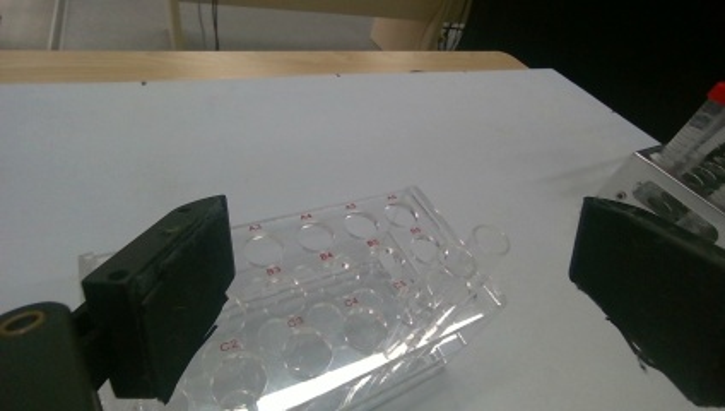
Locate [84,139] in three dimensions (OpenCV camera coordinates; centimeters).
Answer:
(-20.7, -4.9, 27.5)

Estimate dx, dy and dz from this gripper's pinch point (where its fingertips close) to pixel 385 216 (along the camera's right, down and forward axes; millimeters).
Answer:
(2, -2, 76)

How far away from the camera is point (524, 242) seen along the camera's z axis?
304mm

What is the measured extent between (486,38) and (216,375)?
1.56 meters

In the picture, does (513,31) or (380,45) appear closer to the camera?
(513,31)

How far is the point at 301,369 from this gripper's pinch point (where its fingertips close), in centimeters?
6.0

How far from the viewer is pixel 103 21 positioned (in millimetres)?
1752

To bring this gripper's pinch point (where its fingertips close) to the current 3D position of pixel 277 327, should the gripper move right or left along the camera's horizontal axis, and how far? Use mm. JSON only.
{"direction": "left", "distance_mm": 41}

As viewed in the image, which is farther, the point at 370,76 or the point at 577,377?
the point at 370,76

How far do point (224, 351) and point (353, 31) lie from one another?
2.44 metres

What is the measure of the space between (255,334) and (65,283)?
0.14m

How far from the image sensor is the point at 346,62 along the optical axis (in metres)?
0.50

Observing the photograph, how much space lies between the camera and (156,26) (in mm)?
1827

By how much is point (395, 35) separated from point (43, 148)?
2057mm

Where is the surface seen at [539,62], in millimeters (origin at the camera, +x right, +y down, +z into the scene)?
(580, -468, 1207)

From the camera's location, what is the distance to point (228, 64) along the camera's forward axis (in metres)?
0.43

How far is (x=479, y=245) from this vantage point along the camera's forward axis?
0.947 ft

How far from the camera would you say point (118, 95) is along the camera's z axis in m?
0.32

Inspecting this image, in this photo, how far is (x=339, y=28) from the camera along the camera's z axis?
226.3 cm

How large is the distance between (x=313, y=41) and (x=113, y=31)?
950mm

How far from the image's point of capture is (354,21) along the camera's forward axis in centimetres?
241.1

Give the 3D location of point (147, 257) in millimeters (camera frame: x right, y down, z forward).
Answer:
(-37, 9, 63)

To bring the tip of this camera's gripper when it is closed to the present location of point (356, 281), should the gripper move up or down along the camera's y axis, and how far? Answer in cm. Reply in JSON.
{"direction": "down", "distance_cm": 2.5}

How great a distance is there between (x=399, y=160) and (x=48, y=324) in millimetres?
308

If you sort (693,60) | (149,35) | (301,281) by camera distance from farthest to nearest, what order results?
(149,35) → (693,60) → (301,281)

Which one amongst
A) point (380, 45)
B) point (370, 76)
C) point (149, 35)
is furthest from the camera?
point (380, 45)
